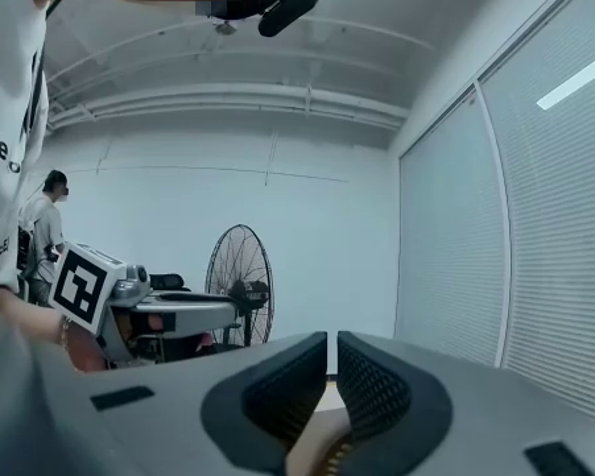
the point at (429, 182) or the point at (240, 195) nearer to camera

the point at (429, 182)

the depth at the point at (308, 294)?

2.05 m

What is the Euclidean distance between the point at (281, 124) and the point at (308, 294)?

2.11 m

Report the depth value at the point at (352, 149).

2.29 m

